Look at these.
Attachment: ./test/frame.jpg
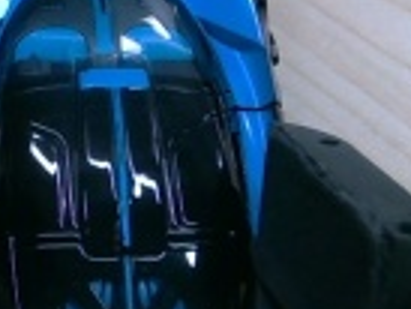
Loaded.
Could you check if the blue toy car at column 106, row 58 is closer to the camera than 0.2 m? yes
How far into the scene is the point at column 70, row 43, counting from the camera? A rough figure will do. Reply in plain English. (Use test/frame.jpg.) The distance from the camera to the point at column 70, row 43 is 0.10 m.
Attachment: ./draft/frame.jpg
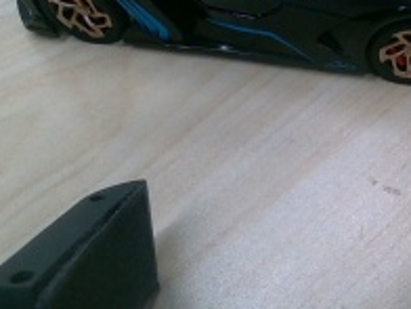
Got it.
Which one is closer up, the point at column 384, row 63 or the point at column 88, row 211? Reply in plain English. Comparing the point at column 384, row 63 with the point at column 88, row 211, the nearer to the camera is the point at column 88, row 211.
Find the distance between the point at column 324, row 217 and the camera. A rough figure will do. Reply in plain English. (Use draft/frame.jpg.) The point at column 324, row 217 sits 0.10 m from the camera.
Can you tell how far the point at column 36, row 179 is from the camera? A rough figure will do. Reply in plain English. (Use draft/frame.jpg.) From the lens, the point at column 36, row 179 is about 0.12 m away.
